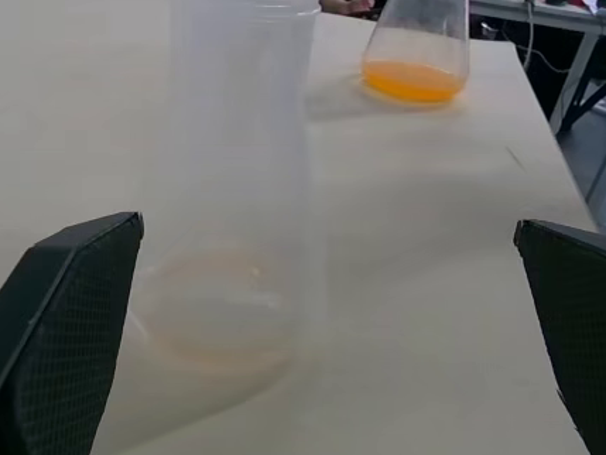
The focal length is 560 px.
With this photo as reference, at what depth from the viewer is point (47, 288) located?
0.07 m

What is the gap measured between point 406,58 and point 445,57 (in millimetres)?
31

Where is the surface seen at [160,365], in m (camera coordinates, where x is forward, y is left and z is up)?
(0.187, 0.048, -0.046)

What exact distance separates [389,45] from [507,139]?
0.390 ft

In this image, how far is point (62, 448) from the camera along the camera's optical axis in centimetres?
6.8

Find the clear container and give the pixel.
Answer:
(236, 171)

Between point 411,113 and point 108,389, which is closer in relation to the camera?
point 108,389

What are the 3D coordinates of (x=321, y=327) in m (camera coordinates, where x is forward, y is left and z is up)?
(0.214, -0.007, -0.038)

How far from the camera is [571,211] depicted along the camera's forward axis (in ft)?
1.12

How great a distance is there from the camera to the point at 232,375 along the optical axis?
0.618ft

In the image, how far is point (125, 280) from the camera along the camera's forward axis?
92 mm

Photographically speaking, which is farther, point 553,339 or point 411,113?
point 411,113

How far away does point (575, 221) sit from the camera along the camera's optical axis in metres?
0.33

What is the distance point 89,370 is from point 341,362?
13.6 cm

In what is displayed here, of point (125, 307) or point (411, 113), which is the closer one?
point (125, 307)

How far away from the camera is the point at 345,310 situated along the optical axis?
22.4 cm

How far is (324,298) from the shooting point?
0.746ft

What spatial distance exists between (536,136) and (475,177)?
11.5cm
